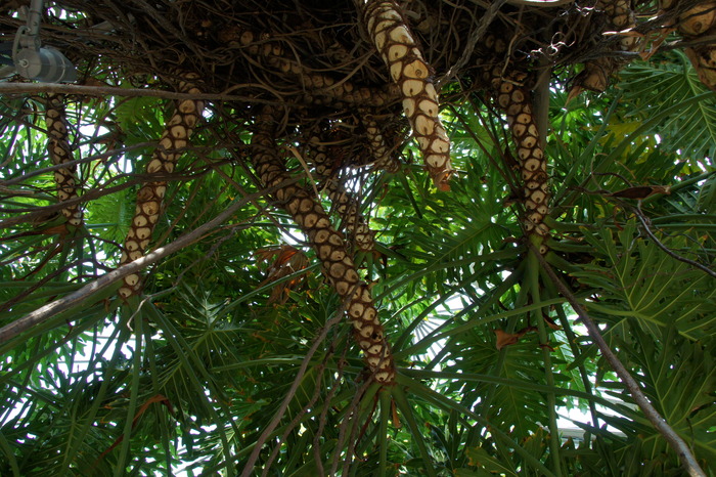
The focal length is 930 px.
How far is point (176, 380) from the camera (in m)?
4.25
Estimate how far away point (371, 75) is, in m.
3.50
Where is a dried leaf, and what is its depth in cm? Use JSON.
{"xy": [640, 191], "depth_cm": 328.8}
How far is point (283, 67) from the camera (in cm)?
339.7
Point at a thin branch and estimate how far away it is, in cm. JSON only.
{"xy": [666, 248], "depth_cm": 315.2}
